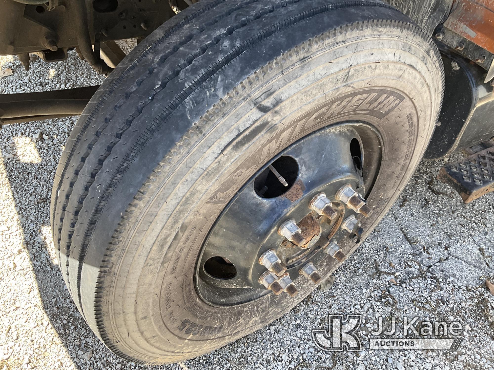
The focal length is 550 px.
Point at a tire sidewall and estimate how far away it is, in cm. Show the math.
Pixel: (237, 158)
Edge pixels: (106, 334), (410, 33)
Size in the image = √((410 - 106)² + (334 - 33)²) = 428 px
Physical size ≈ 82.0 cm
Distance from the camera = focal length × physical size / size in the image = 550 × 82.0 / 428 = 105.4 cm
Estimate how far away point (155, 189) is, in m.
0.981
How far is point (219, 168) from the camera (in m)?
0.999
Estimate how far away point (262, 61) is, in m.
0.977
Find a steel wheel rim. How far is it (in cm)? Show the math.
Pixel: (289, 207)
Edge pixels: (202, 298), (374, 129)
Size in the image = √((374 - 202)² + (298 - 129)²) = 241 px
Physical size ≈ 53.6 cm
Distance from the camera = focal length × physical size / size in the image = 550 × 53.6 / 241 = 122.3 cm
